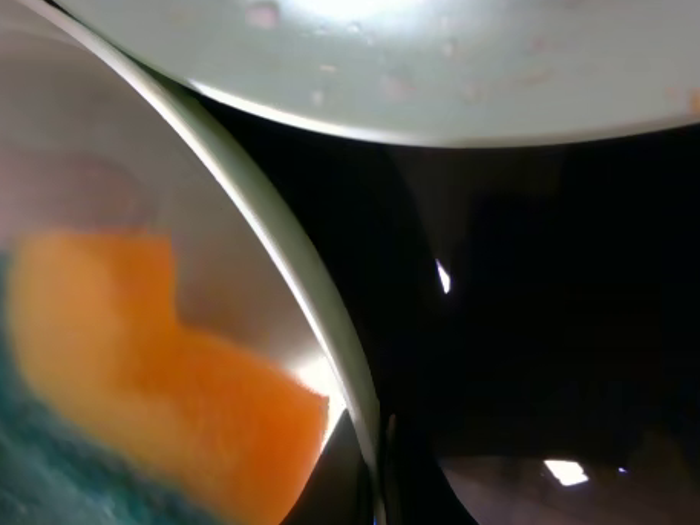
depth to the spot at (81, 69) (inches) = 4
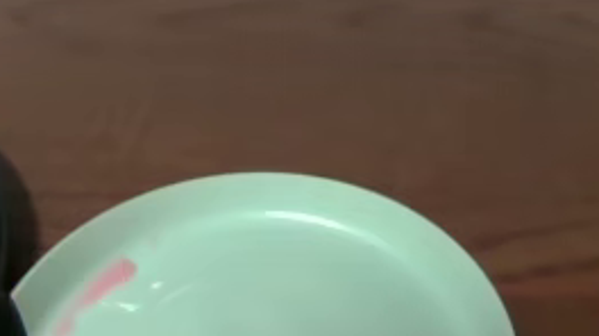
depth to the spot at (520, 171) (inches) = 16
